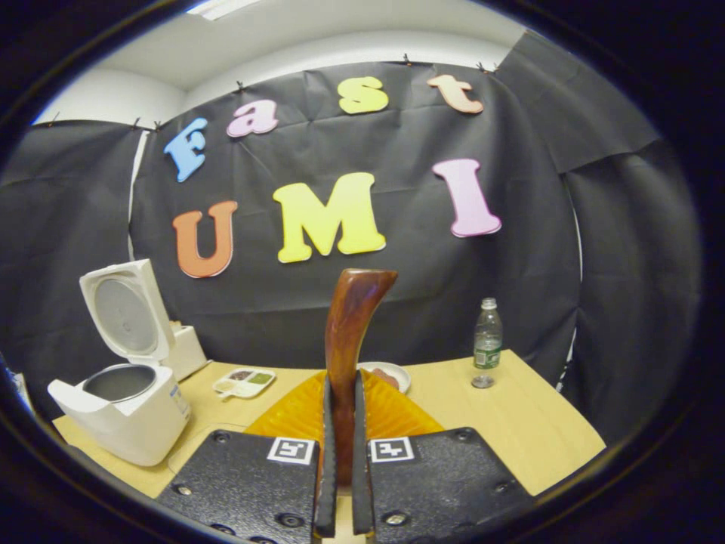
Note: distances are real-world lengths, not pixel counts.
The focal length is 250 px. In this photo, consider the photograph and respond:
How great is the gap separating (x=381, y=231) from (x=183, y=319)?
2.778ft

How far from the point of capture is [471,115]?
699 mm

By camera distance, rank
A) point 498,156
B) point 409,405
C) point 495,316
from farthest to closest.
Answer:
point 498,156 → point 495,316 → point 409,405

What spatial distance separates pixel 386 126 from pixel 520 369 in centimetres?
96.8

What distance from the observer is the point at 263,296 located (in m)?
0.771

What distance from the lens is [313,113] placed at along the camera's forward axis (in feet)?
2.441

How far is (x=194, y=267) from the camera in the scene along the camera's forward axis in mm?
764

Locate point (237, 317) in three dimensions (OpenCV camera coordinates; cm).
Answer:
(-44.1, 18.5, 76.8)

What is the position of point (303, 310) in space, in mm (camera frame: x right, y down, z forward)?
(-188, 143, 762)

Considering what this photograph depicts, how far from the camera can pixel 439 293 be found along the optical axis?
2.395 ft

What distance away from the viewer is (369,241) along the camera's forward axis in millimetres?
758

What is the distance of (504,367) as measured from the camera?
505mm

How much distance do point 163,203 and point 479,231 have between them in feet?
4.059

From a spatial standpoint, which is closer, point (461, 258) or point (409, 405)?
point (409, 405)

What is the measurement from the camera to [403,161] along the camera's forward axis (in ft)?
2.451

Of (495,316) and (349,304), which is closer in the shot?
(349,304)

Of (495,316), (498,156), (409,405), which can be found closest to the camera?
(409,405)

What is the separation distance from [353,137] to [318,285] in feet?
1.995

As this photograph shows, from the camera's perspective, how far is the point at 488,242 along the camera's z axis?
0.715 m

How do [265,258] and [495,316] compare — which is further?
[265,258]

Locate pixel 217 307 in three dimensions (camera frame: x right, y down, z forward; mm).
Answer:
(-525, 145, 767)

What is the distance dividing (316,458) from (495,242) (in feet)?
2.690

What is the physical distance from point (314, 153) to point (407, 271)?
57.1cm
